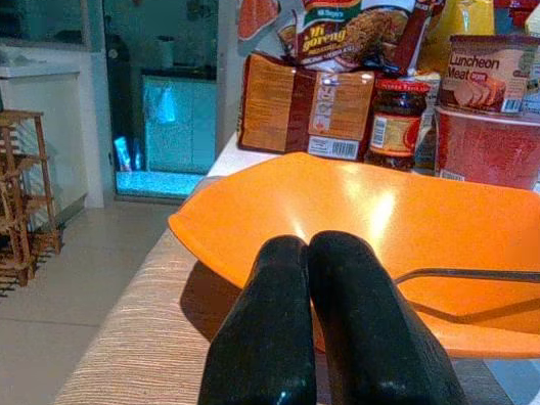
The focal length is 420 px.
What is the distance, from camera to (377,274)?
76 mm

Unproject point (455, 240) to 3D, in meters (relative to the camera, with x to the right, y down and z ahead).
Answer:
(0.109, 0.023, 0.239)

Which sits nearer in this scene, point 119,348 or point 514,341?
point 514,341

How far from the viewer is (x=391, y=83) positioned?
0.481 meters

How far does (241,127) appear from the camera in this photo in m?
0.562

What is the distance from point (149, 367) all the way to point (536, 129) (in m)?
0.405

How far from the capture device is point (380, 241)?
261 millimetres

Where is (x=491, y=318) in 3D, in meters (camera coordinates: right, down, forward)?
(0.110, 0.058, 0.199)

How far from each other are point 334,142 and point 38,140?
1.327 meters

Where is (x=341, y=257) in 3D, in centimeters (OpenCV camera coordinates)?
(1.5, 1.1, 8.4)

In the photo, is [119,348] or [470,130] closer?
[119,348]

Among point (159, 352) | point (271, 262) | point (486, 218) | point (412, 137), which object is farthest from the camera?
point (412, 137)

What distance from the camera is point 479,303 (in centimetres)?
21.3

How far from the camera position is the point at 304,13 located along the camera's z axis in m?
0.509

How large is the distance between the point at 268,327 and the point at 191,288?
17.0 centimetres

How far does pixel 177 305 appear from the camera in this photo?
0.213 metres

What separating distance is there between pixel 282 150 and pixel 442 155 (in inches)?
8.01

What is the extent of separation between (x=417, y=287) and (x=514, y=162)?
0.252 metres

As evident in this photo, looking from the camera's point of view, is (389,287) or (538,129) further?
(538,129)

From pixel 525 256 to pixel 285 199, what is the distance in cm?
14.3

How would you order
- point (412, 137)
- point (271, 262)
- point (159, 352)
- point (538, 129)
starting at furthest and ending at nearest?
1. point (412, 137)
2. point (538, 129)
3. point (159, 352)
4. point (271, 262)

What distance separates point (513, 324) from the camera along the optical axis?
18.4 centimetres

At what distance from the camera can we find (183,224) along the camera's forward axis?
7.48 inches
